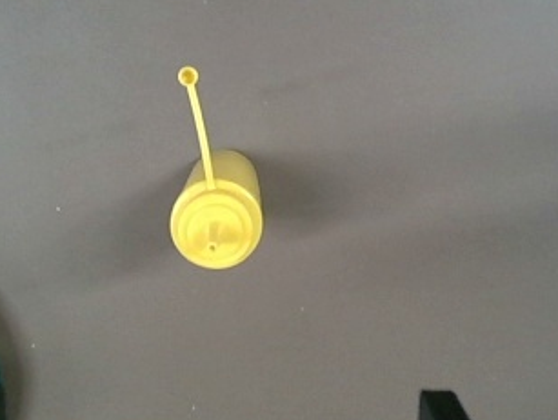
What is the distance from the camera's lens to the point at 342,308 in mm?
525

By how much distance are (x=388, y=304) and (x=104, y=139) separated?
237mm

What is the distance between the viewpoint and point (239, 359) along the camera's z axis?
52.9 centimetres

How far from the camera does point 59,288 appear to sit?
1.680ft

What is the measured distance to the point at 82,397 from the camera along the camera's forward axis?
1.735ft

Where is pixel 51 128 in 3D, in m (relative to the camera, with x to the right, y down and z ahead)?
(-0.160, -0.058, 0.490)

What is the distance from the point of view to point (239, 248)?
0.357m

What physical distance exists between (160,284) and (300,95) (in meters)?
0.170

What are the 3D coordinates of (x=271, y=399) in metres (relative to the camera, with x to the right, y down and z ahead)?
(-0.006, 0.139, 0.536)

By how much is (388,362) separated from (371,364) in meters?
0.012

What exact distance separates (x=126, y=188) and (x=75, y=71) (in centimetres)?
8.9

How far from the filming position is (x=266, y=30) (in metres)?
0.484

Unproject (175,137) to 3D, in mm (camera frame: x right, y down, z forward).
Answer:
(-73, -52, 495)

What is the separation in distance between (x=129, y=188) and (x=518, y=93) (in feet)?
0.939

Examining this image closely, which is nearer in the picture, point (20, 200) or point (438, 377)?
point (20, 200)

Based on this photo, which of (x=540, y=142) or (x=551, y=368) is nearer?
(x=540, y=142)

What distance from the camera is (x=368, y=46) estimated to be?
19.28 inches

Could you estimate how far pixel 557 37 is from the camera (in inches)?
19.50

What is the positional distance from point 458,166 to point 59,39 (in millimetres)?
297

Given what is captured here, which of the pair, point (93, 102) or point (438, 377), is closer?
point (93, 102)

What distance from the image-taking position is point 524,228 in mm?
519
